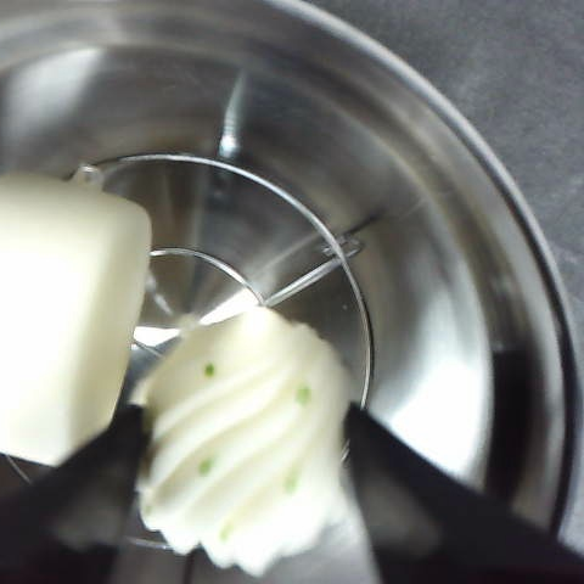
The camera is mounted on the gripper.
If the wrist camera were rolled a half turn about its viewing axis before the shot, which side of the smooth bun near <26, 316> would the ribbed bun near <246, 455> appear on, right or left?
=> left
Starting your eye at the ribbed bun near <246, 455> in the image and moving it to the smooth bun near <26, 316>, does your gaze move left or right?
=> left
